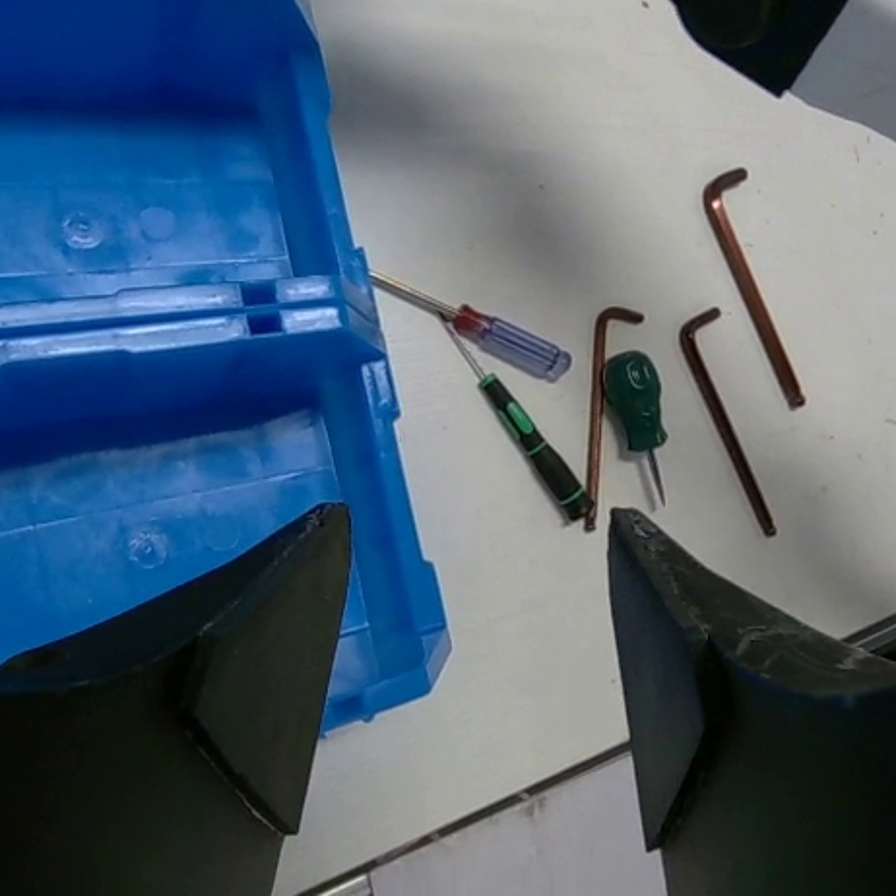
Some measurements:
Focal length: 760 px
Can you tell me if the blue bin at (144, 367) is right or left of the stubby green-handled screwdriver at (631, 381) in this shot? Left
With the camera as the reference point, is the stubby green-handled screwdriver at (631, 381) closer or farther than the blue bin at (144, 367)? Farther
